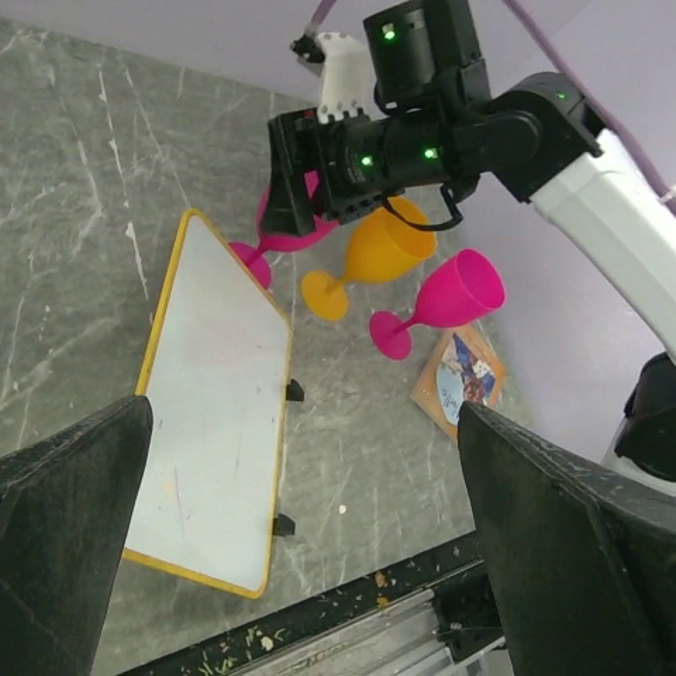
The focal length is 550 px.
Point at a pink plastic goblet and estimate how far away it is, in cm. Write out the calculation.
Position in the image: (440, 309)
Opposite edges: (372, 336), (496, 271)
Apparent span = √((496 − 372)² + (336 − 271)²) = 140 px
Real span ≈ 18.1 cm
Depth = focal length × real span / apparent span = 550 × 18.1 / 140 = 71.1 cm
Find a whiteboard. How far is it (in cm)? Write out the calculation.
Position in the image: (214, 373)
Opposite edges: (194, 579), (226, 244)
Apparent span = √((226 − 194)² + (579 − 244)²) = 337 px
Real span ≈ 29.8 cm
Depth = focal length × real span / apparent span = 550 × 29.8 / 337 = 48.6 cm
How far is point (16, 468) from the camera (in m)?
0.094
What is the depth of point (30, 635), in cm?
8.8
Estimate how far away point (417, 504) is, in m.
0.671
